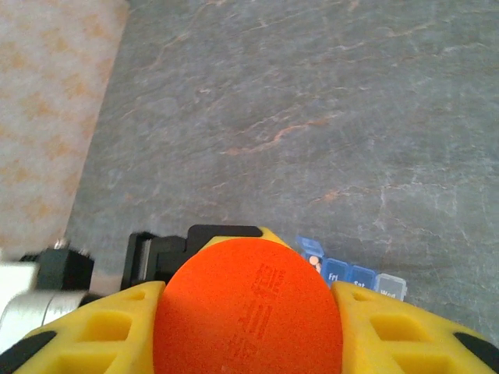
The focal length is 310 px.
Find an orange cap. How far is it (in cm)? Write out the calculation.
Position in the image: (245, 308)
Edges: (158, 305), (337, 305)
Span in pixels = 337 − 158 = 179 px
Real span ≈ 4.4 cm
Distance = focal length × real span ÷ span in pixels = 310 × 4.4 ÷ 179 = 7.6 cm
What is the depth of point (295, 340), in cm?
7.2
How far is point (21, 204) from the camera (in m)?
0.640
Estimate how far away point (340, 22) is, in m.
0.411
